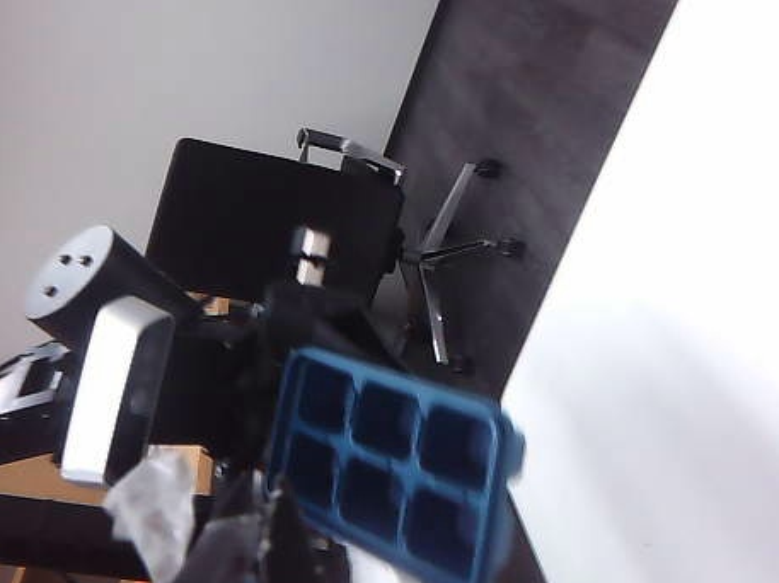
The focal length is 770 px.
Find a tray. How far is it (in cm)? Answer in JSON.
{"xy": [394, 464], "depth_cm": 29.3}
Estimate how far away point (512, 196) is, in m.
2.341
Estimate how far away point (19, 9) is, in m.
3.311
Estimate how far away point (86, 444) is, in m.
0.307
